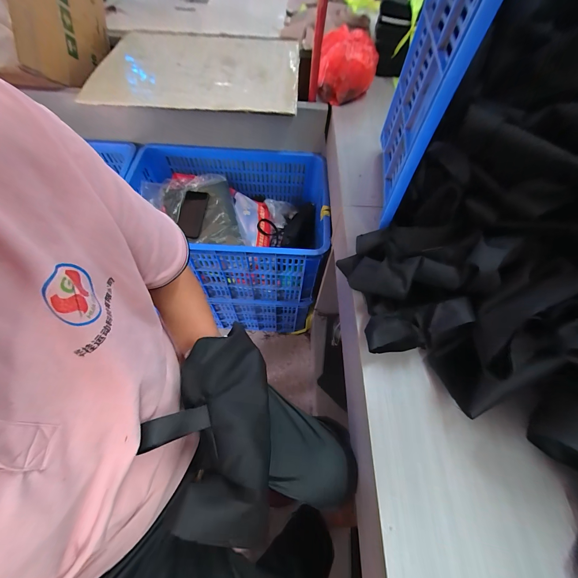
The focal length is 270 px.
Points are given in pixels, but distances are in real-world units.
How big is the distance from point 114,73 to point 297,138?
0.542m

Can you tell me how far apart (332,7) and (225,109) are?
63.3 cm

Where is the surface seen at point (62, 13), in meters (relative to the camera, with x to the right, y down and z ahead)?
(-0.590, -0.718, 0.697)

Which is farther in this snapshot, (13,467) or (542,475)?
(542,475)

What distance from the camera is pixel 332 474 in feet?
1.323

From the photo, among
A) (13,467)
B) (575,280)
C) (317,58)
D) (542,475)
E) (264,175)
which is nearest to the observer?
(13,467)

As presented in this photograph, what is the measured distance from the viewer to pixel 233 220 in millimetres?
852

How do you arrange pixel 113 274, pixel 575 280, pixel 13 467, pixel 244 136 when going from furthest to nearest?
pixel 244 136 → pixel 575 280 → pixel 113 274 → pixel 13 467

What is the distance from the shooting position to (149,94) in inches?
28.82

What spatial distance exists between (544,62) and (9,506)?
0.622m

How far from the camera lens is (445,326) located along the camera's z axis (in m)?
0.356

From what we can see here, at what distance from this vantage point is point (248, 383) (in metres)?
0.347

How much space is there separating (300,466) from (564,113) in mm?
548

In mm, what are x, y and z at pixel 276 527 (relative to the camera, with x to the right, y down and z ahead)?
(-26, 499, 560)

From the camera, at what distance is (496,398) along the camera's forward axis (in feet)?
1.085

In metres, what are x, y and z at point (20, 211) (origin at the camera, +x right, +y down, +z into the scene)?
(-0.163, -0.047, 0.163)

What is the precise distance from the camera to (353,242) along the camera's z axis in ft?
2.118

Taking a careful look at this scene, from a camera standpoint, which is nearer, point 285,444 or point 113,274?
point 113,274

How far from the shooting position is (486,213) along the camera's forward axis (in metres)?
0.368

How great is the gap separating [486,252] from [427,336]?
0.131 m

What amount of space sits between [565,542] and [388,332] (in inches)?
12.25

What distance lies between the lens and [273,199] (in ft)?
3.289

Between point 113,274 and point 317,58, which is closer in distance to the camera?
point 113,274
